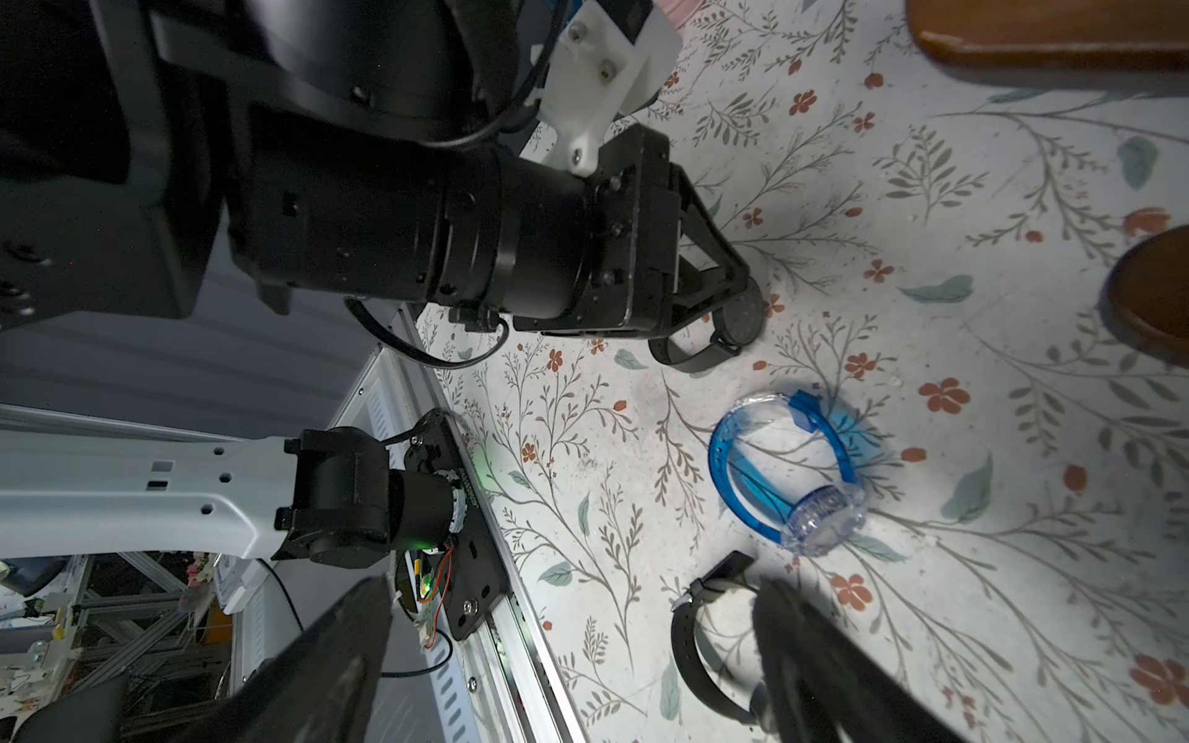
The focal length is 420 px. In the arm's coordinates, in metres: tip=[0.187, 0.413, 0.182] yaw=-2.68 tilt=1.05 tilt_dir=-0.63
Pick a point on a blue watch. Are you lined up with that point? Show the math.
Blue watch: pixel (791, 464)
Spot straight below the gripper: (781, 581)
Gap right in the picture ≈ 0.015 m
Gap up in the picture ≈ 0.055 m
Picture right, in the arm's axes = (cos(yaw), sin(yaw)) = (cos(-2.68), sin(-2.68)) = (-0.895, -0.445)
Picture up, in the arm's axes = (-sin(yaw), cos(yaw)) = (0.445, -0.895)
Move = gap right × picture right + gap up × picture up = 0.015 × (-0.895, -0.445) + 0.055 × (0.445, -0.895) = (0.011, -0.056) m
Goal = tip + move = (0.187, 0.413) + (0.011, -0.056) = (0.198, 0.357) m
Length of the move = √(0.011² + (-0.056)²) = 0.057 m
Lined up (within 0.02 m)? 0.057 ≥ 0.02, so no
